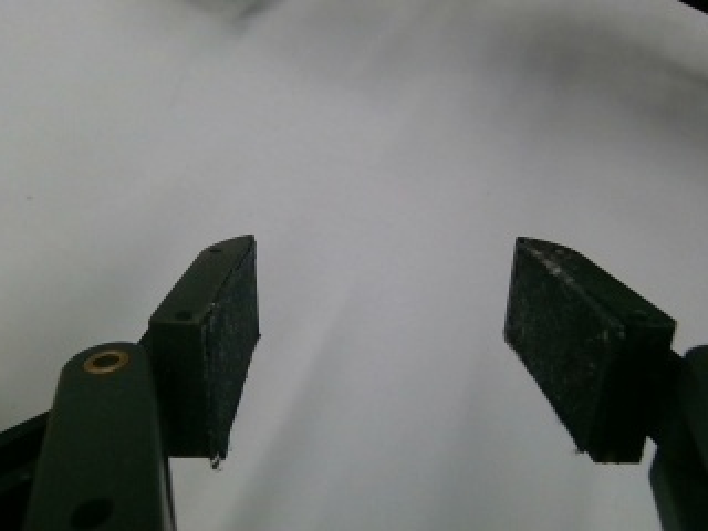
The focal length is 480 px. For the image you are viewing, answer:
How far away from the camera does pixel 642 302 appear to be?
7.9 cm

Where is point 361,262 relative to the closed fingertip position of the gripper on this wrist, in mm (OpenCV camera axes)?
(-3, -3, 99)

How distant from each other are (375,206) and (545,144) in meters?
0.119

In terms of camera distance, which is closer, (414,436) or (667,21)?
(414,436)

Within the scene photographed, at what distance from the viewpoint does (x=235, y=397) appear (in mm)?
86

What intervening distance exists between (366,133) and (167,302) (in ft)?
0.631

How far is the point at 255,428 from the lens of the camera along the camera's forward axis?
0.168 metres

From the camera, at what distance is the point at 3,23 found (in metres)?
0.231

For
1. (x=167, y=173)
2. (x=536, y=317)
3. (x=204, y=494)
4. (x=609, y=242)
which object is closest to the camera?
(x=536, y=317)

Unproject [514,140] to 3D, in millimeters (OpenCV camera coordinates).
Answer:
(90, -70, 273)

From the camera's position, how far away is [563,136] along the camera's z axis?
0.936 feet

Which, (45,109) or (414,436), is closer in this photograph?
(414,436)

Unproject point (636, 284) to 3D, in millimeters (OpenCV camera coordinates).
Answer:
(140, 9, 243)

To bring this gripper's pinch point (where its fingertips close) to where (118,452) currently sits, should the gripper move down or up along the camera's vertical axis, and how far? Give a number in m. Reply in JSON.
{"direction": "down", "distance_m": 0.019}

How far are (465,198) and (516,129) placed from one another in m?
0.067

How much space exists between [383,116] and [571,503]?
198mm

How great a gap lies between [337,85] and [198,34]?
0.081 metres

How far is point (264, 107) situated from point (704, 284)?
24.5 centimetres

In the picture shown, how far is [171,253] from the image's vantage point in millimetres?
192

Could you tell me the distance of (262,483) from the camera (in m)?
0.160

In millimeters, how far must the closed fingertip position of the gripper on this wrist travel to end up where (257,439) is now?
89

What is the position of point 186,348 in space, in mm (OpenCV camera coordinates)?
(-25, 12, 70)

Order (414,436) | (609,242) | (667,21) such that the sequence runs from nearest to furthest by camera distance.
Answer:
(414,436) → (609,242) → (667,21)

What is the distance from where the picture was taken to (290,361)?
0.599ft

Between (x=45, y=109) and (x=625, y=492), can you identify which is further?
(x=45, y=109)

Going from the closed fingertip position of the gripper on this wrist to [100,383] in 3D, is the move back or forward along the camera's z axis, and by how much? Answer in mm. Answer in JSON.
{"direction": "back", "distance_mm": 50}

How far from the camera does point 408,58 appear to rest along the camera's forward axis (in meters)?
0.287
